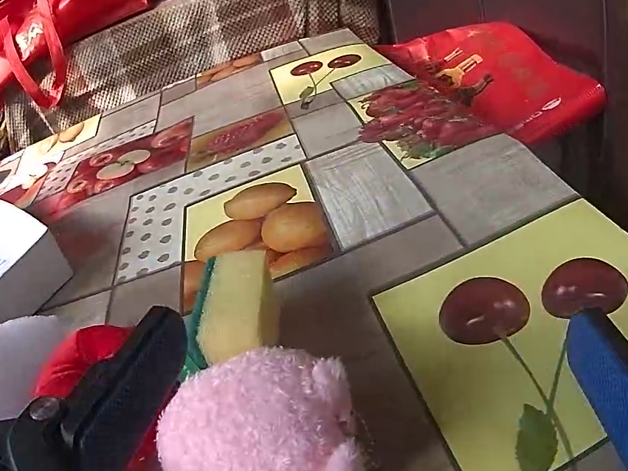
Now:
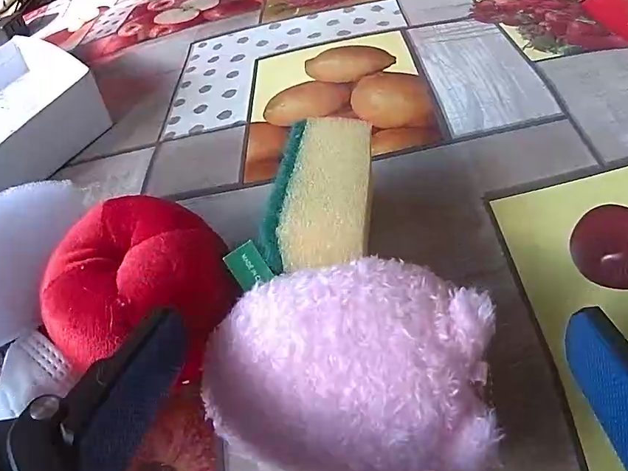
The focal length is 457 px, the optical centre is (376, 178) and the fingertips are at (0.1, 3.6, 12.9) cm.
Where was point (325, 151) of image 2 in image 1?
[230, 276]
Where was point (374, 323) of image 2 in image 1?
[260, 388]
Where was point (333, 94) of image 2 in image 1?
[247, 230]
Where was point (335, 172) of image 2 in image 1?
[238, 291]
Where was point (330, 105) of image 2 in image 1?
[245, 240]
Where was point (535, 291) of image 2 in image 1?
[412, 360]
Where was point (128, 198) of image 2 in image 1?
[94, 328]
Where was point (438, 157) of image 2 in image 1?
[331, 269]
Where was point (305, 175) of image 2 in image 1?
[216, 296]
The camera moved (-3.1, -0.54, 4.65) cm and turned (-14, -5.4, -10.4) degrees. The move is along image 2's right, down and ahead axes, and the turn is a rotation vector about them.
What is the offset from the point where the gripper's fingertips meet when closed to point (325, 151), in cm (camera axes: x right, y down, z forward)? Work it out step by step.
In image 1: (230, 276)
Lens distortion: too large to triangulate
Depth by eye: about 14.6 cm
Right of the camera = (x - centre x) * depth / focal length = (325 - 376) * 14.6 / 457 = -1.6 cm
Down from the camera = (y - centre y) * depth / focal length = (151 - 178) * 14.6 / 457 = -0.9 cm
From the fingertips = (right, down, depth) - fingertips = (-1.6, -0.9, 14.6) - (0.1, 3.6, 12.9) = (-1.7, -4.5, 1.7) cm
Between the fingers? no
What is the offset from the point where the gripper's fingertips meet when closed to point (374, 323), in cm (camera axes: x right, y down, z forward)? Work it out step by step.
In image 1: (260, 388)
Lens distortion: too large to triangulate
Depth by eye: about 9.5 cm
Right of the camera = (x - centre x) * depth / focal length = (374 - 376) * 9.5 / 457 = 0.0 cm
Down from the camera = (y - centre y) * depth / focal length = (323 - 178) * 9.5 / 457 = 3.0 cm
From the fingertips = (right, down, depth) - fingertips = (0.0, 3.0, 9.5) - (0.1, 3.6, 12.9) = (-0.1, -0.6, -3.4) cm
Between the fingers? maybe
